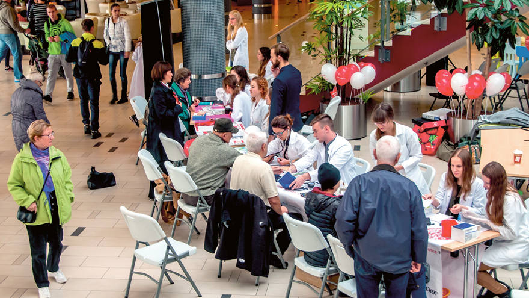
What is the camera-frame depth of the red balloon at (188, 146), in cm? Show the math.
Edge pixels: (194, 139), (187, 157)
True size across the line of sight: about 23.9 cm
Size in the image = sqrt((194 - 187)^2 + (157 - 139)^2) = 19 px
Focal length: about 520 px
Distance from the camera = focal length * true size / size in the image = 520 * 23.9 / 19 = 654.1 cm
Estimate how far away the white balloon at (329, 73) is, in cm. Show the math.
Edge pixels: (329, 63), (329, 82)
True size across the line of sight: about 30.1 cm
Size in the image = 82 - 63 = 19 px
Distance from the camera = focal length * true size / size in the image = 520 * 30.1 / 19 = 823.8 cm
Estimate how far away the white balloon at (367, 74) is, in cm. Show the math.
Edge pixels: (364, 66), (371, 82)
True size across the line of sight: about 26.0 cm
Size in the image = sqrt((371 - 364)^2 + (82 - 66)^2) = 17 px
Distance from the camera = focal length * true size / size in the image = 520 * 26.0 / 17 = 795.3 cm
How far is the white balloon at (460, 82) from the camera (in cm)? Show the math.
Edge pixels: (459, 72), (459, 95)
True size across the line of sight: about 31.0 cm
Size in the image = 95 - 72 = 23 px
Distance from the camera = focal length * true size / size in the image = 520 * 31.0 / 23 = 700.9 cm
